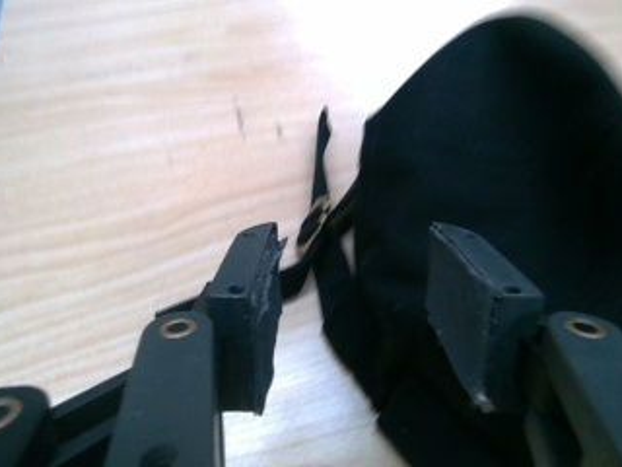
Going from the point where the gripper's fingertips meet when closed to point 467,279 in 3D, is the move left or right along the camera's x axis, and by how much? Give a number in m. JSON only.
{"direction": "right", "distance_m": 0.021}

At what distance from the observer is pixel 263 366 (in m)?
0.080

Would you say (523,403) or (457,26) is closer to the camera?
(523,403)

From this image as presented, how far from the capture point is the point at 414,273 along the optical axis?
176 mm

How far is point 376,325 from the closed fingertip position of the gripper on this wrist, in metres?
0.068

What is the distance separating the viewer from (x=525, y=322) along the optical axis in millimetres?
71

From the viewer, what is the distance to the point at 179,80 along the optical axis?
27.3 cm

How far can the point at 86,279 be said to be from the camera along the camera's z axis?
7.47 inches

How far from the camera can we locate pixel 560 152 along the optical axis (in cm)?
18.0

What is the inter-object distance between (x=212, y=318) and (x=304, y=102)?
0.212m

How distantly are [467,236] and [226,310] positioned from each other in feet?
0.184

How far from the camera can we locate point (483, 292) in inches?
2.94

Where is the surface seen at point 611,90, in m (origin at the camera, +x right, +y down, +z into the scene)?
(0.121, -0.057, 0.168)

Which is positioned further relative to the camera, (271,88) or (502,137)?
(271,88)

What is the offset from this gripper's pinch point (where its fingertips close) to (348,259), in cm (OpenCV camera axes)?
(0.8, 0.5, 8.3)

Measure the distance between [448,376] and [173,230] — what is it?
0.454 ft

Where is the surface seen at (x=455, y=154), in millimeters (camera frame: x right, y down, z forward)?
(63, -34, 184)

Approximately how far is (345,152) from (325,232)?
5.7cm

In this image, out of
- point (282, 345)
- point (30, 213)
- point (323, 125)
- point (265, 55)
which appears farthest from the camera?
point (265, 55)

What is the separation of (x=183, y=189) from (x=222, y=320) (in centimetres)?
16.0

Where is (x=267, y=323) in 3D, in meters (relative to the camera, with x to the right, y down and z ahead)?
(-0.009, 0.018, 0.085)

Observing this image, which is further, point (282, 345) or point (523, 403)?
point (282, 345)

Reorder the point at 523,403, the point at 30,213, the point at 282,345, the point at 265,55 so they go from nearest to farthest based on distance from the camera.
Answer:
the point at 523,403
the point at 282,345
the point at 30,213
the point at 265,55

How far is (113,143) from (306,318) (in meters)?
0.153

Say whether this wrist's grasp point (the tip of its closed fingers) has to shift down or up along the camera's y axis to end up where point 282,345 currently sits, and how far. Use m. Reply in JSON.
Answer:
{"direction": "down", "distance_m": 0.038}

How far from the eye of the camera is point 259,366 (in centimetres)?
7.7

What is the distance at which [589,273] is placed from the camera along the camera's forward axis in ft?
0.567
